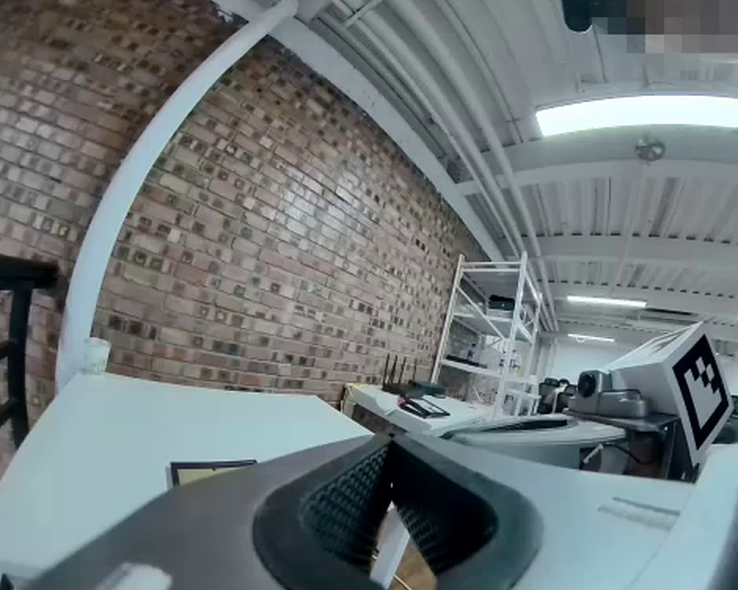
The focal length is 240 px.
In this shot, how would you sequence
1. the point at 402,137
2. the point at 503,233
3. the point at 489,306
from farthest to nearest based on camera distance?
the point at 503,233 → the point at 489,306 → the point at 402,137

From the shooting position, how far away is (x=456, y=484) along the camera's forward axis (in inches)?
2.28

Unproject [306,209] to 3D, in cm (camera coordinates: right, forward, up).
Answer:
(-30.9, 115.4, 42.6)

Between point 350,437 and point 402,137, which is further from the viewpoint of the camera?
point 402,137

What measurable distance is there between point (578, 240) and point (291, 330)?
3784 mm

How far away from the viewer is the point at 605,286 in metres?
3.549

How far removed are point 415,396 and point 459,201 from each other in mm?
1867

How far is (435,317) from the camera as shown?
198.2 centimetres

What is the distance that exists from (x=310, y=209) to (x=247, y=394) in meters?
0.886

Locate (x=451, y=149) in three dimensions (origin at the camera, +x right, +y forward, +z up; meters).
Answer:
(0.798, 2.158, 1.494)

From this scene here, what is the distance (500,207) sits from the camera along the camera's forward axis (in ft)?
7.229

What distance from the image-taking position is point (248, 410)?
601 mm

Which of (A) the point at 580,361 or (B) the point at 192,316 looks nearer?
(B) the point at 192,316

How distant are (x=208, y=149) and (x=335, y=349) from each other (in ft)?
3.683

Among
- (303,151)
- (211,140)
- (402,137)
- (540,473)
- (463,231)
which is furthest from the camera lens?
(463,231)

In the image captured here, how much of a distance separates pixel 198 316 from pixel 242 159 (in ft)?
2.232

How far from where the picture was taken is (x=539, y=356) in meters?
4.611

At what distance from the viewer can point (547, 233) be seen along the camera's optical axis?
2.953m

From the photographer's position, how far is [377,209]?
4.845ft

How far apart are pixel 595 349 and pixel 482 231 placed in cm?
435.4

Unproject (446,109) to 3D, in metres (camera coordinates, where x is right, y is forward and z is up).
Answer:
(0.475, 1.321, 1.239)

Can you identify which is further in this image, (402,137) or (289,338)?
(402,137)

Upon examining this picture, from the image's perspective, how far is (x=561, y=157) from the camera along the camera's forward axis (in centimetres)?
142.9
